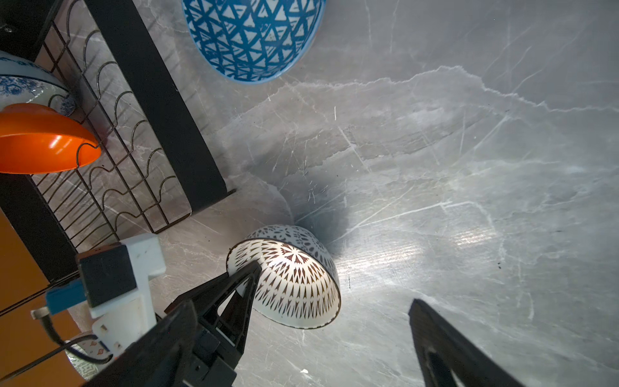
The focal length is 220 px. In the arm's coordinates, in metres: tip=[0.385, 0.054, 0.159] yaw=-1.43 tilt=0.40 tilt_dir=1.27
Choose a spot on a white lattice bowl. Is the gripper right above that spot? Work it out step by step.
White lattice bowl: at (297, 297)
Where the gripper would land: (350, 198)
Gap right in the image ~ -0.047 m
Gap up in the image ~ -0.105 m
Image right, in the arm's axes = (cos(yaw), sin(yaw)) = (cos(-1.43), sin(-1.43)) = (0.140, -0.990)
Image up, in the arm's axes = (-sin(yaw), cos(yaw)) = (0.990, 0.140)
Move = gap right * image right + gap up * image up = -0.047 * (0.140, -0.990) + (-0.105) * (0.990, 0.140) = (-0.111, 0.032) m
New position = tip + move = (0.385, 0.054) + (-0.111, 0.032) = (0.274, 0.086) m
Distance to move = sqrt((-0.111)**2 + 0.032**2) = 0.116 m
Lined up (within 0.02 m)? 0.116 >= 0.02, so no
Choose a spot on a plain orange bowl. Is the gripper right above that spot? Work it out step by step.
Plain orange bowl: at (48, 129)
Where the gripper would land: (350, 198)
Gap right in the image ~ -0.335 m
Gap up in the image ~ 0.064 m
Image right, in the arm's axes = (cos(yaw), sin(yaw)) = (cos(-1.43), sin(-1.43)) = (0.140, -0.990)
Image up, in the arm's axes = (-sin(yaw), cos(yaw)) = (0.990, 0.140)
Move = gap right * image right + gap up * image up = -0.335 * (0.140, -0.990) + 0.064 * (0.990, 0.140) = (0.016, 0.341) m
New position = tip + move = (0.385, 0.054) + (0.016, 0.341) = (0.401, 0.395) m
Distance to move = sqrt(0.016**2 + 0.341**2) = 0.341 m
Lined up (within 0.02 m)? 0.341 >= 0.02, so no
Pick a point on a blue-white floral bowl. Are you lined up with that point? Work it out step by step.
Blue-white floral bowl: at (252, 36)
Where the gripper would land: (350, 198)
Gap right in the image ~ -0.095 m
Gap up in the image ~ 0.142 m
Image right, in the arm's axes = (cos(yaw), sin(yaw)) = (cos(-1.43), sin(-1.43)) = (0.140, -0.990)
Image up, in the arm's axes = (-sin(yaw), cos(yaw)) = (0.990, 0.140)
Move = gap right * image right + gap up * image up = -0.095 * (0.140, -0.990) + 0.142 * (0.990, 0.140) = (0.127, 0.114) m
New position = tip + move = (0.385, 0.054) + (0.127, 0.114) = (0.512, 0.168) m
Distance to move = sqrt(0.127**2 + 0.114**2) = 0.171 m
Lined up (within 0.02 m)? 0.171 >= 0.02, so no
